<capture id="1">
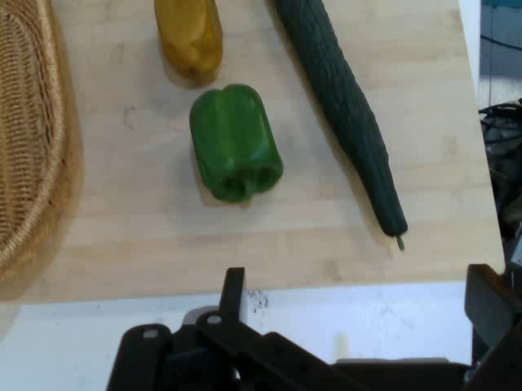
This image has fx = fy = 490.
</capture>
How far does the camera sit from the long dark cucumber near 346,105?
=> 393 millimeters
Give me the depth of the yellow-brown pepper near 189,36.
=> 403 millimeters
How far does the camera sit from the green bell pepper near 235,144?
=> 361 millimeters
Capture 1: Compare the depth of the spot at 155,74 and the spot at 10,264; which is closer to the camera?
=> the spot at 10,264
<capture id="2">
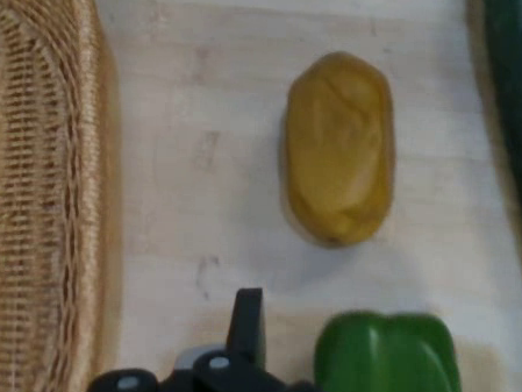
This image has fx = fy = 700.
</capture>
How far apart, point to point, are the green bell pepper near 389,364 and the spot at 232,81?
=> 179 millimeters
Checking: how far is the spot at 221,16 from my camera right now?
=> 393 millimeters
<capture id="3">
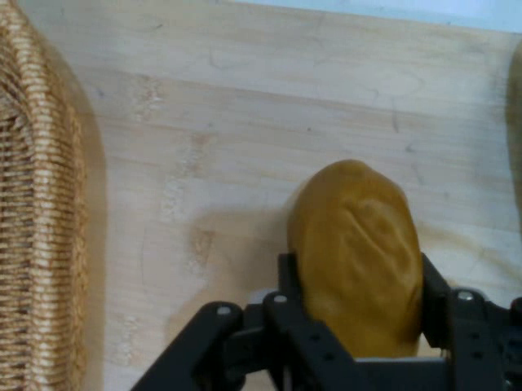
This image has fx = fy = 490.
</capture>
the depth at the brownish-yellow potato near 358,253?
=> 154 millimeters
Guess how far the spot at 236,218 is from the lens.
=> 233 millimeters
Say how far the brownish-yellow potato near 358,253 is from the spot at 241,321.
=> 43 millimeters
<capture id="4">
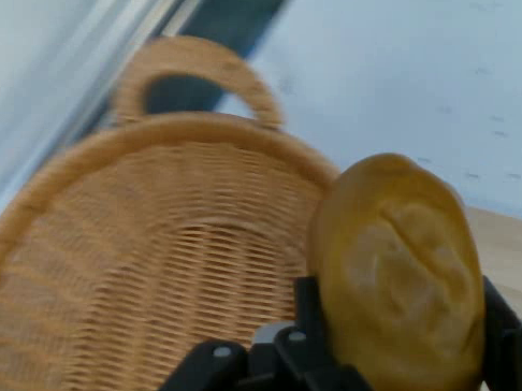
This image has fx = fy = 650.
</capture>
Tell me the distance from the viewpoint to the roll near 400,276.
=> 153 millimeters
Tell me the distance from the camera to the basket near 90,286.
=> 428 millimeters
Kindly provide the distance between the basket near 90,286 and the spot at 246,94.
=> 167 millimeters
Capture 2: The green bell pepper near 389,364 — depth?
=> 282 millimeters
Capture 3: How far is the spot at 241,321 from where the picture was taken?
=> 135 millimeters
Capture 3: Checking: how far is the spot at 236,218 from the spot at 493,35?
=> 146 millimeters
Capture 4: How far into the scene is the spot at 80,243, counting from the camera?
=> 430 millimeters
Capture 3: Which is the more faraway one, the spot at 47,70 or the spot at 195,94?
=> the spot at 195,94
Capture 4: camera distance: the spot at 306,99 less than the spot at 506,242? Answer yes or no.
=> no
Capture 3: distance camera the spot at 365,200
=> 160 millimeters
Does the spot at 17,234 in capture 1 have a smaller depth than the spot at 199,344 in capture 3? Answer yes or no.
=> no
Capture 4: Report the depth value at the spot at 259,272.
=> 415 millimeters
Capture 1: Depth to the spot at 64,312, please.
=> 440 millimeters
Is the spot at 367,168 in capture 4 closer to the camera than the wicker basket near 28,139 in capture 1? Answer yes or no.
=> yes
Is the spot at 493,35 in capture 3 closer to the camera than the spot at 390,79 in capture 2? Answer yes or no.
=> yes
